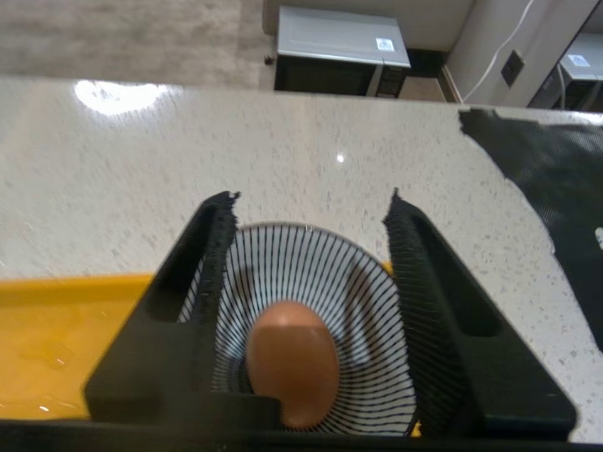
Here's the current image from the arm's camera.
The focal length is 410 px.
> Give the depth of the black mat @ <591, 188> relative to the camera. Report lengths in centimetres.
Its depth is about 33 cm.
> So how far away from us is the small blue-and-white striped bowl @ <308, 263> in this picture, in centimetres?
Roughly 19 cm from the viewpoint.
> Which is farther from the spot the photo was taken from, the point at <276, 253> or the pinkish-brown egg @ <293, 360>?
The point at <276, 253> is deeper.
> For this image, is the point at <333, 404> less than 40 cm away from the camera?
Yes
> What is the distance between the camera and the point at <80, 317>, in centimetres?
About 20 cm from the camera.
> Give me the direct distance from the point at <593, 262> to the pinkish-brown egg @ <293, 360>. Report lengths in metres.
I get 0.24 m.
